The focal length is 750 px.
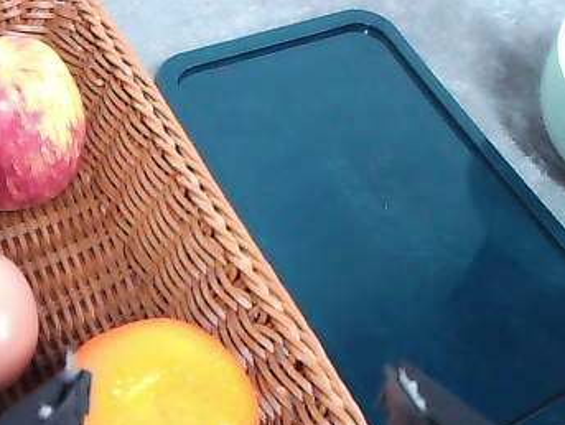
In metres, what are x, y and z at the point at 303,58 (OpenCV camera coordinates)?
(0.013, -0.094, 0.457)

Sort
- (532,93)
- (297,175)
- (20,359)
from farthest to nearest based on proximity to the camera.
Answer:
1. (532,93)
2. (297,175)
3. (20,359)

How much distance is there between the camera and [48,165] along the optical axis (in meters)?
0.318

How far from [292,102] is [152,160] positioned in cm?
12.9

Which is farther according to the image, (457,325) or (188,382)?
(457,325)

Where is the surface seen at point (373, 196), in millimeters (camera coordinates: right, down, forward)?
(49, -9, 408)

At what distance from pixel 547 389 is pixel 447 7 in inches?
10.72

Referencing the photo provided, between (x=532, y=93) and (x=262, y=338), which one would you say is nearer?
(x=262, y=338)

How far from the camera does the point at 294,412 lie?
283 millimetres

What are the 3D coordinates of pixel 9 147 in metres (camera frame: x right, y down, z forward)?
(-0.112, -0.027, 0.301)

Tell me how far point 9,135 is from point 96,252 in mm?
73

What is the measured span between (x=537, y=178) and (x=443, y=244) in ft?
0.280

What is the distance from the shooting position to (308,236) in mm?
386

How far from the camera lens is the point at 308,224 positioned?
390 mm

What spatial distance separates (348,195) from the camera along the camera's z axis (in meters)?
0.405

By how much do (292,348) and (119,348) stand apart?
0.065m

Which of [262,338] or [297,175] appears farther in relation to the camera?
[297,175]

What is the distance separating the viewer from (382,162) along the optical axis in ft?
1.389

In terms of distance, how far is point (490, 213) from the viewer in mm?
418

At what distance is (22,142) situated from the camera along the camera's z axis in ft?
0.994

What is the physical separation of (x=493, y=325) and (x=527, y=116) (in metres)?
0.157

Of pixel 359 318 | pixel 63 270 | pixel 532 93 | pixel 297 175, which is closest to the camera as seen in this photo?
pixel 63 270

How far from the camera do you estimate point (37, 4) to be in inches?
14.33
